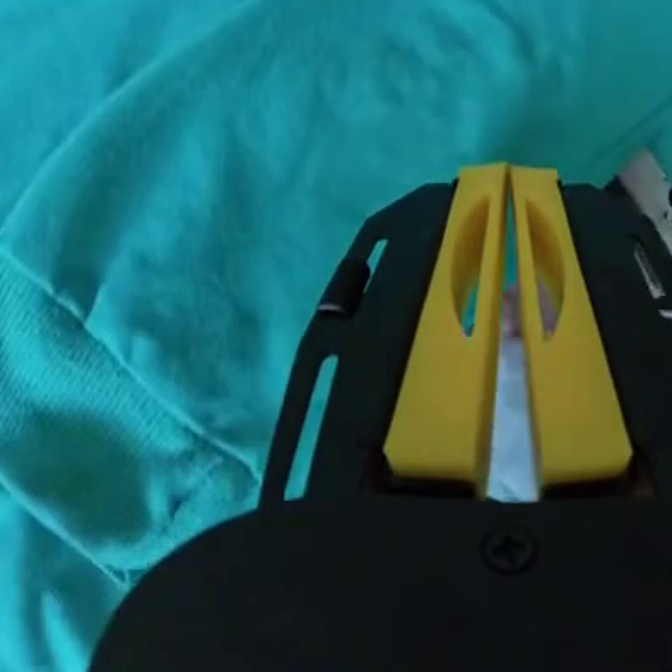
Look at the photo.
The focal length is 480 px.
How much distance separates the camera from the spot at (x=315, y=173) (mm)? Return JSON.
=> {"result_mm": 187}
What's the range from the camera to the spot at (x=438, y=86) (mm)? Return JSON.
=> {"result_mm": 193}
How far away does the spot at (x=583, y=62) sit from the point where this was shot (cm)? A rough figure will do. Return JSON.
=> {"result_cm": 20}
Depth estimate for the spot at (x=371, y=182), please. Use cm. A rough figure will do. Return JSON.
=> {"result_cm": 19}
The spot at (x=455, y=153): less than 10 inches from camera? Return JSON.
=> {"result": true}
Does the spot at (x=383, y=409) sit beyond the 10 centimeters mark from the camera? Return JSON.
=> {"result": false}
